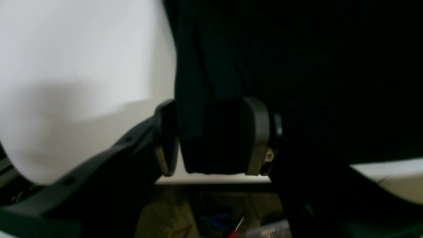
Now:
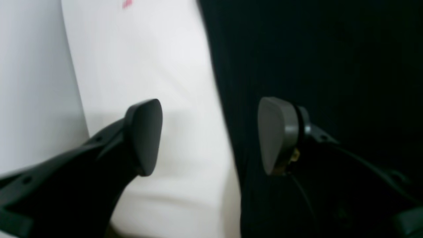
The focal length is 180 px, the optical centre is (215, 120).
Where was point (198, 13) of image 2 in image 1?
out of view
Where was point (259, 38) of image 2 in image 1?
out of view
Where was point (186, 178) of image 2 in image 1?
[89, 68]
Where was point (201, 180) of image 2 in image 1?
[112, 66]
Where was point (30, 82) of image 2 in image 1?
out of view
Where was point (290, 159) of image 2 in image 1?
on the gripper
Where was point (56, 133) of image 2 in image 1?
out of view
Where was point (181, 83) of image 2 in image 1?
out of view
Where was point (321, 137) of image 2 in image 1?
on the gripper
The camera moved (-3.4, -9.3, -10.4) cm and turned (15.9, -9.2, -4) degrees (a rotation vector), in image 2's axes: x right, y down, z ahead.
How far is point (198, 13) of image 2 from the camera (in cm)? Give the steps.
Same point in image 1: out of view, so can't triangulate
Depth ≈ 23.7 cm
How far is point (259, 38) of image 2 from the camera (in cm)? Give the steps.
Same point in image 1: out of view, so can't triangulate
Depth ≈ 20.6 cm
